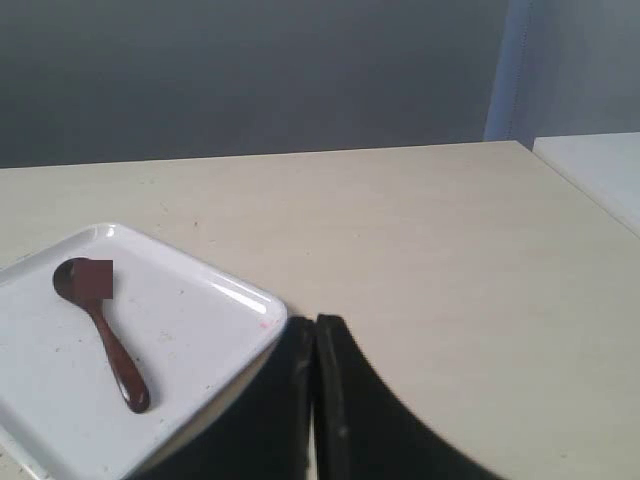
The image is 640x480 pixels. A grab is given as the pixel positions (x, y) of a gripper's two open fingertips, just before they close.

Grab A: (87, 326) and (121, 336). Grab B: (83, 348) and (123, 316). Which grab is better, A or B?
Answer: B

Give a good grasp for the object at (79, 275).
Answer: [[81, 338], [126, 324]]

